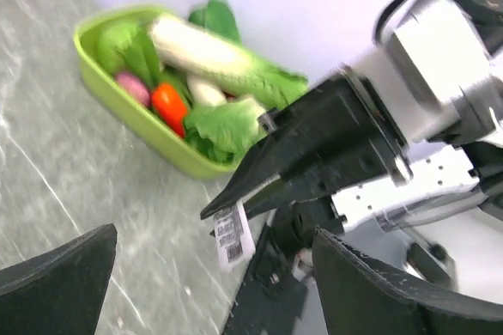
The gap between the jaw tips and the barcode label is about 5.8 centimeters.
